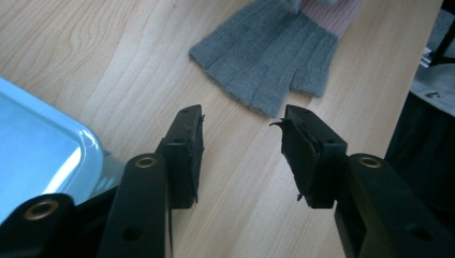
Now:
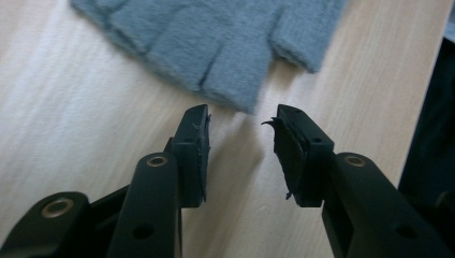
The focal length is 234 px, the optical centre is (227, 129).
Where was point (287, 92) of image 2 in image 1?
hidden
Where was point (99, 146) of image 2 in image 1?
hidden
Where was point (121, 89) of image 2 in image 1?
[207, 100]
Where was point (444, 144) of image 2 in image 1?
[411, 162]
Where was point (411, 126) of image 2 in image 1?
[385, 145]
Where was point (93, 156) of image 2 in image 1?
hidden
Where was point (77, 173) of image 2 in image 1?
hidden
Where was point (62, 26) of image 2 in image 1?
[182, 65]
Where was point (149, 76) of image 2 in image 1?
[223, 95]
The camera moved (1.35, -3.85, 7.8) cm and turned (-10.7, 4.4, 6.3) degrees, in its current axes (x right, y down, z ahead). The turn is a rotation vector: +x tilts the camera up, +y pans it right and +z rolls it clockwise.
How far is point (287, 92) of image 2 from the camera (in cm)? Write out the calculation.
In image 1: hidden, so can't triangulate
Depth ≈ 12.6 cm
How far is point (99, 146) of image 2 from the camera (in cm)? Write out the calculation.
In image 1: hidden, so can't triangulate
Depth ≈ 10.4 cm
